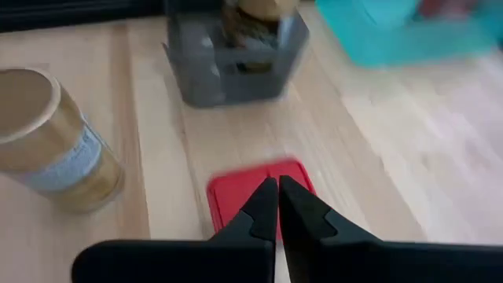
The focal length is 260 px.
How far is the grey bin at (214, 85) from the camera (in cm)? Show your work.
True size ≈ 12.7 cm
Opposite edges: (167, 53), (299, 53)
Size in the image = 299 − 167 = 132 px
Distance from the camera = focal length × true size / size in the image = 260 × 12.7 / 132 = 25.0 cm
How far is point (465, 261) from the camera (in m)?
0.036
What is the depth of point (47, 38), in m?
0.326
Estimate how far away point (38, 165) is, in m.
0.147
